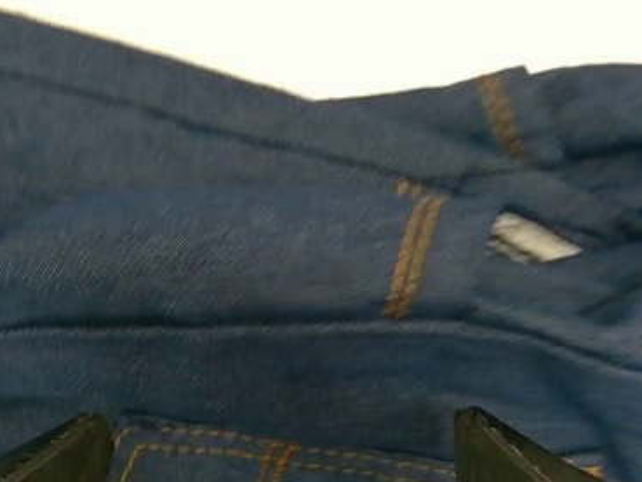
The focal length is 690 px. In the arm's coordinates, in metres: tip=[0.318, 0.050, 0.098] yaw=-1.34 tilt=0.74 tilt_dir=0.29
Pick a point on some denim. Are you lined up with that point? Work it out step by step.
Denim: at (187, 261)
Where the gripper would land if it went straight down: (285, 413)
Offset right in the image: about -0.018 m
Offset up in the image: about 0.035 m
Image right, in the arm's axes = (cos(yaw), sin(yaw)) = (cos(-1.34), sin(-1.34)) = (0.229, -0.973)
Image up, in the arm's axes = (-sin(yaw), cos(yaw)) = (0.973, 0.229)
Move = offset right * image right + offset up * image up = -0.018 * (0.229, -0.973) + 0.035 * (0.973, 0.229) = (0.030, 0.026) m
Goal = tip + move = (0.318, 0.050) + (0.030, 0.026) = (0.348, 0.076) m
Distance to move = sqrt(0.030^2 + 0.026^2) = 0.040 m
Lined up (within 0.02 m)? 0.040 >= 0.02, so no
